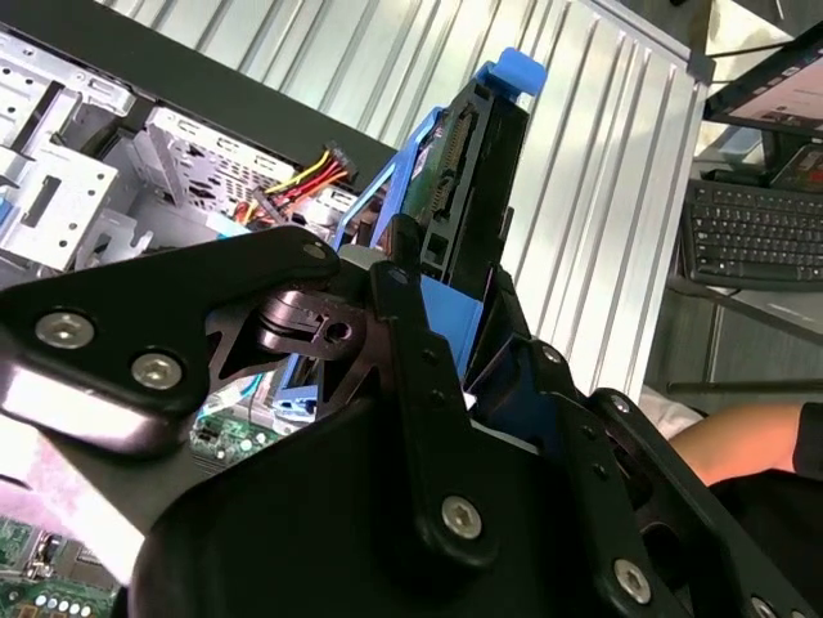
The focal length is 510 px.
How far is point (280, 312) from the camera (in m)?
0.106
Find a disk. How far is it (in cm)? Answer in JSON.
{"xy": [473, 155], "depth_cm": 17.1}
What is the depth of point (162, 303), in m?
0.079
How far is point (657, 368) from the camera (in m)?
1.536
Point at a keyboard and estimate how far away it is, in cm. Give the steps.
Pixel: (758, 232)
Edges: (748, 288), (758, 186)
Size in the image = √((758 − 748)² + (288 − 186)²) = 102 px
Physical size ≈ 15.5 cm
Distance from the camera = focal length × physical size / size in the image = 510 × 15.5 / 102 = 77.5 cm
